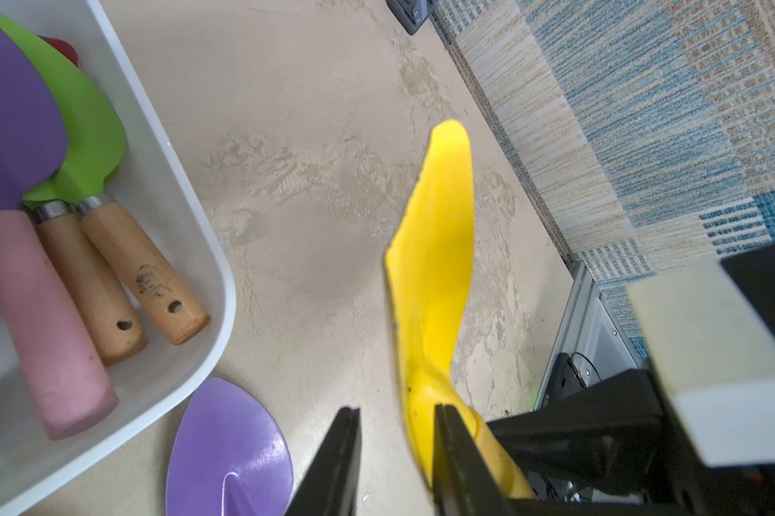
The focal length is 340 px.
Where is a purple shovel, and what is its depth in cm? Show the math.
Pixel: (229, 473)
Opposite edges: (169, 460), (290, 460)
Size in the image = 290 - 169 = 121 px
Actual size ≈ 7.2 cm
Depth = focal length × actual size / size in the image = 340 × 7.2 / 121 = 20.2 cm
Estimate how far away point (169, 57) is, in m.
0.265
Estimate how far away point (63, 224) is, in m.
0.178
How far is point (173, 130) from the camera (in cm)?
25.1
